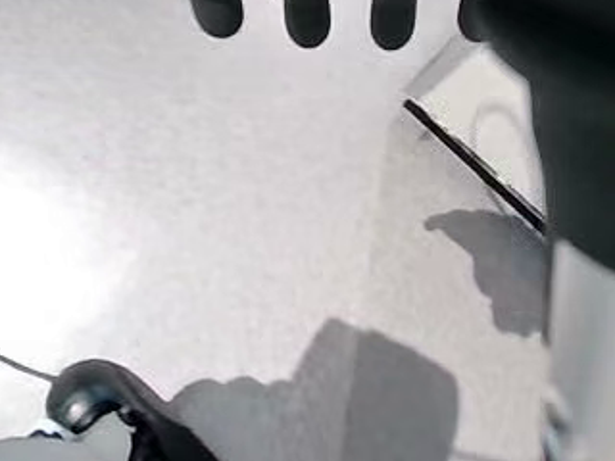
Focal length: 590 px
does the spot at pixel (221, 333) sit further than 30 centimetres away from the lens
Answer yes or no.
Yes

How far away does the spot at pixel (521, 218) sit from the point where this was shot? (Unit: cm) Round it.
Roughly 55 centimetres.

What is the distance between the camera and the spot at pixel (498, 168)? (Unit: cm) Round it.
52 centimetres, roughly.

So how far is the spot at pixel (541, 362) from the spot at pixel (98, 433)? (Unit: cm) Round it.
Just about 38 centimetres.

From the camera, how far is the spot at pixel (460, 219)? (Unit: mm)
It's about 555 millimetres away.

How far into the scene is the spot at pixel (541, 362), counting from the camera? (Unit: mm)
Estimated at 528 millimetres.

